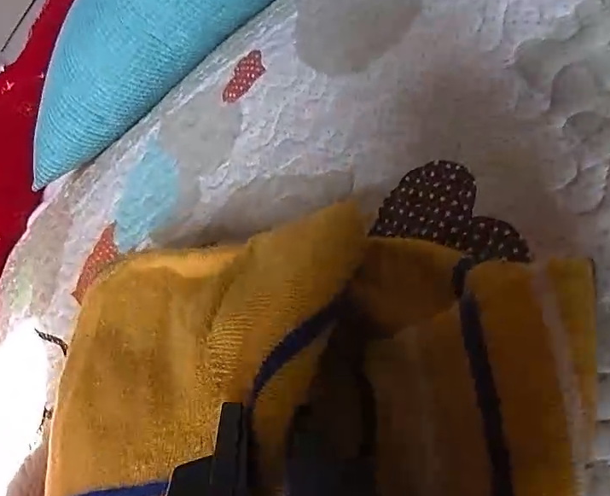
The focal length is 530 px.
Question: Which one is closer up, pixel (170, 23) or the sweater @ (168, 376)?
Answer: The sweater @ (168, 376).

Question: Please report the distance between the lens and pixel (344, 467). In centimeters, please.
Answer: 9.4 cm.

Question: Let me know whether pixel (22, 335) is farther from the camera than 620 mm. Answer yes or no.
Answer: No.

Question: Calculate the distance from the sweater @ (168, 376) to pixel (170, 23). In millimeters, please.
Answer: 320 mm.

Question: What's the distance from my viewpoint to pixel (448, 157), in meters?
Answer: 0.203 m.

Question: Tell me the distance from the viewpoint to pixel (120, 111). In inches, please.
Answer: 18.0 in.

